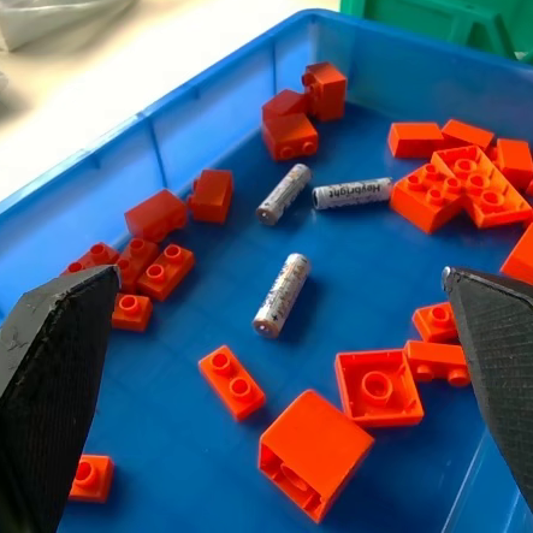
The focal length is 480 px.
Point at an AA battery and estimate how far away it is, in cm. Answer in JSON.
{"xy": [363, 190], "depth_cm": 26.7}
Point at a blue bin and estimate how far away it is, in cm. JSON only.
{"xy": [436, 475], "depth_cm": 17.6}
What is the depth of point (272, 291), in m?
0.225
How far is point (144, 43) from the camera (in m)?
0.432
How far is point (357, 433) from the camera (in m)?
0.162
